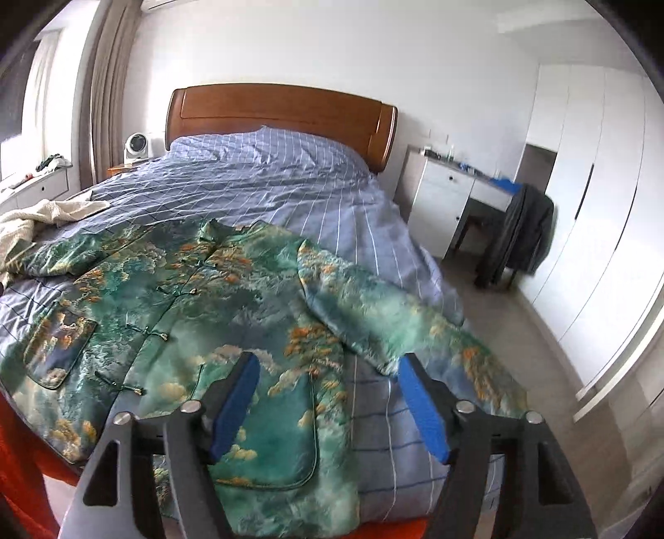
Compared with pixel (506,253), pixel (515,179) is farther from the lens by 0.36m.
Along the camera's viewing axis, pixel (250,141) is 1.37m out.
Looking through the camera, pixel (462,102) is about 1.44m away.
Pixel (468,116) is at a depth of 1.50m.
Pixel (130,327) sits 0.27m from the camera.
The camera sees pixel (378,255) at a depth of 0.60m.
